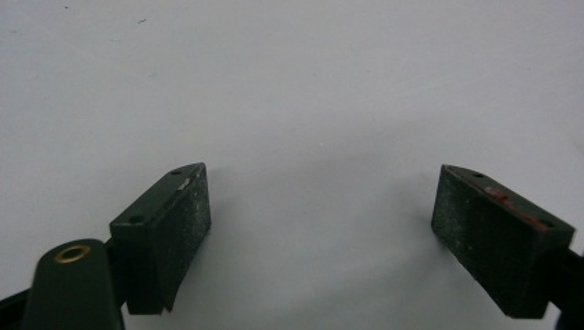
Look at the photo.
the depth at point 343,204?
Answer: Around 11.0 centimetres.
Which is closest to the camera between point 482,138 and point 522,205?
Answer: Point 522,205.
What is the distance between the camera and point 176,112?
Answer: Around 13.0 centimetres.
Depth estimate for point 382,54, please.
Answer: Around 14.5 centimetres.
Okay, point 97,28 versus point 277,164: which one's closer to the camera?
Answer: Point 277,164.
